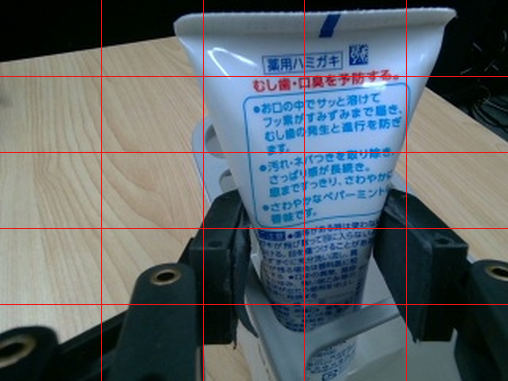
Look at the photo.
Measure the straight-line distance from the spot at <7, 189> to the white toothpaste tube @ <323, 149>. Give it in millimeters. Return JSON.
{"estimate_mm": 298}

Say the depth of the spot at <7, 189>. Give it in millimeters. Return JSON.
{"estimate_mm": 289}

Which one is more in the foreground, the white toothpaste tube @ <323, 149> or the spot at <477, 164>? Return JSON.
{"estimate": "white toothpaste tube @ <323, 149>"}

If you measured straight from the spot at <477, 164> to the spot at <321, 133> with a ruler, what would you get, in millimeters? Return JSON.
{"estimate_mm": 313}

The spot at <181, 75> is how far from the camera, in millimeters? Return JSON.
{"estimate_mm": 413}

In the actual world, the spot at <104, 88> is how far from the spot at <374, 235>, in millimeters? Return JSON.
{"estimate_mm": 381}

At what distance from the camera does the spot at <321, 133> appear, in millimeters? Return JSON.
{"estimate_mm": 76}

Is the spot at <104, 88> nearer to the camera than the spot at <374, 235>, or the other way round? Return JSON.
{"estimate": "spot at <374, 235>"}

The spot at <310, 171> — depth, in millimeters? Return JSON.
{"estimate_mm": 78}

